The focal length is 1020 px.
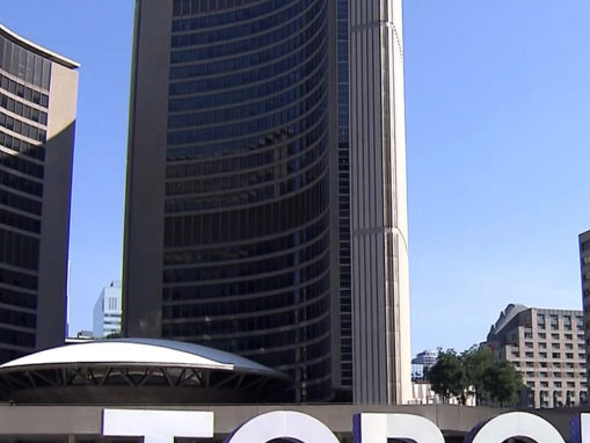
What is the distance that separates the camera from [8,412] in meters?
73.2

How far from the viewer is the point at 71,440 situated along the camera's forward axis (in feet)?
246

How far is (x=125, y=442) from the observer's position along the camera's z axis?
77314 mm

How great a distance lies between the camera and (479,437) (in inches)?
1135

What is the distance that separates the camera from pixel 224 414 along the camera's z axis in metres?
73.7

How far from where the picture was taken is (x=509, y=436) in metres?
29.5

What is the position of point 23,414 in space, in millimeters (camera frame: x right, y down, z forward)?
(-18887, 13586, 73472)

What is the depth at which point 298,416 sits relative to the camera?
28062 millimetres

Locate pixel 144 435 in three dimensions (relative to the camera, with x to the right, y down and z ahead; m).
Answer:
(-4.00, 5.73, 27.64)

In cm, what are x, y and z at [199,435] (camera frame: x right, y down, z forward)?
(-265, 601, 2883)

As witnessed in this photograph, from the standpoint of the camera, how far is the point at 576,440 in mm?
30033

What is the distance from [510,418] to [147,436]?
1044 cm

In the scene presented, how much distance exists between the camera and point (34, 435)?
7488 cm
